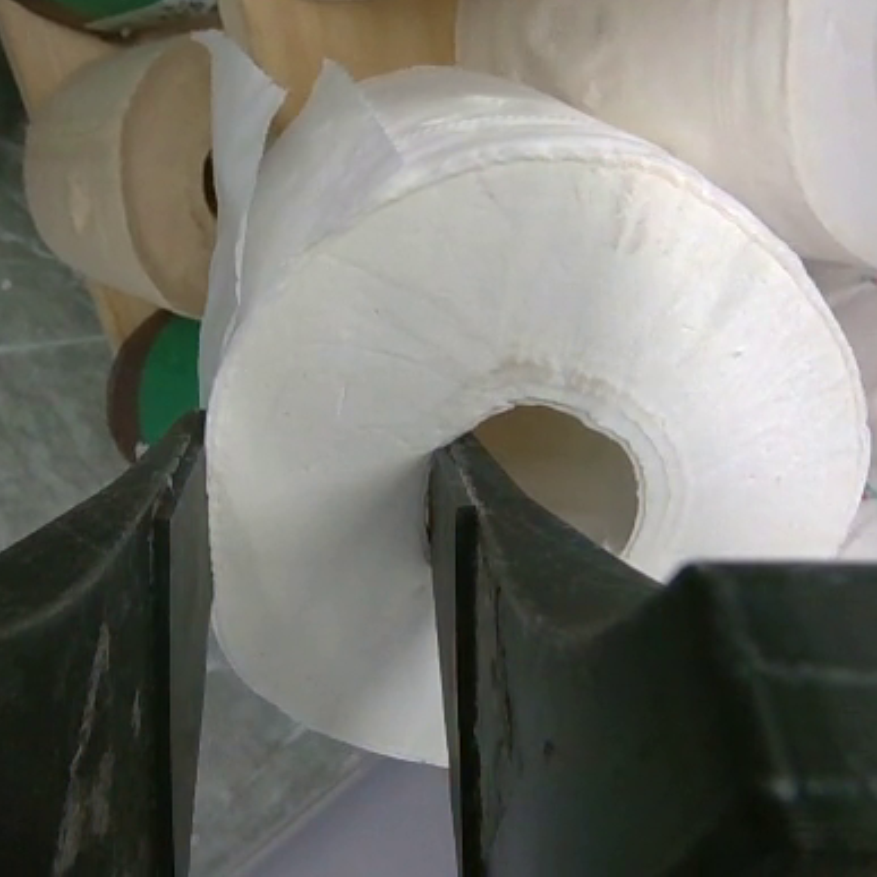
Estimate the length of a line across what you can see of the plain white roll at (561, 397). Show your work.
Physical size ≈ 9.8 cm
Opposite edges: (202, 400), (862, 396)
Apparent size = √((862 - 202)² + (400 - 396)²) = 660 px
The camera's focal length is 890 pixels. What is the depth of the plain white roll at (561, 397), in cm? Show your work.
Distance = focal length · physical size / apparent size = 890 · 9.8 / 660 = 13.2 cm
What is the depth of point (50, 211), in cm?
36.0
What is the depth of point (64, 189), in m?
0.341
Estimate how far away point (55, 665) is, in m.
0.063
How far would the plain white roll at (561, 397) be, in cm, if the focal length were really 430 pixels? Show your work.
Distance = focal length · physical size / apparent size = 430 · 9.8 / 660 = 6.4 cm
